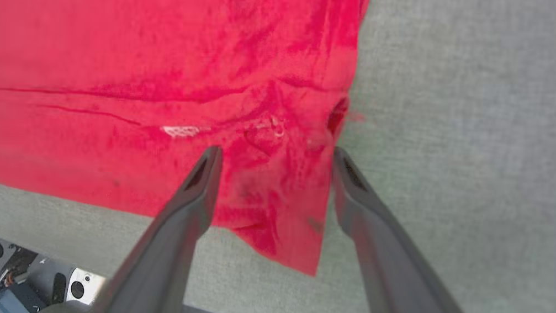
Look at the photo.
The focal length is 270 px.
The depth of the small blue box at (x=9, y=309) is 40.9 centimetres.
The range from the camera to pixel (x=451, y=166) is 13.0 centimetres.
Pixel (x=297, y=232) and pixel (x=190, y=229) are 7.8 centimetres apart.
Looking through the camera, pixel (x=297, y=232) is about 14.4 centimetres away.
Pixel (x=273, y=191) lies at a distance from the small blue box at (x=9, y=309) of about 55.2 centimetres.
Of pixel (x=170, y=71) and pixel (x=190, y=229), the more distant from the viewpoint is pixel (x=170, y=71).
